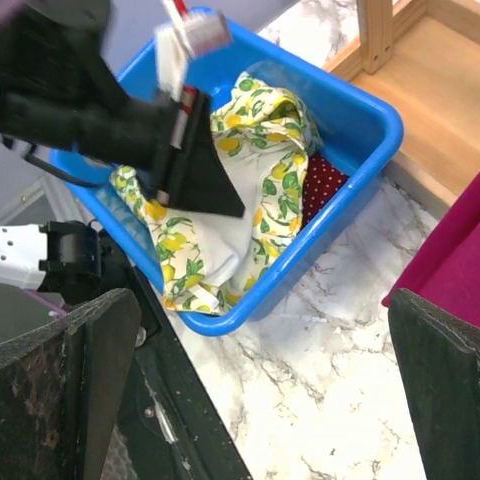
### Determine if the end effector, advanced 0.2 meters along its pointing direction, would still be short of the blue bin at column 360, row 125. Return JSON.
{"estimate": true}

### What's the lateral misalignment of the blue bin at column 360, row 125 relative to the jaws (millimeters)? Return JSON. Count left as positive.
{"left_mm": -102}

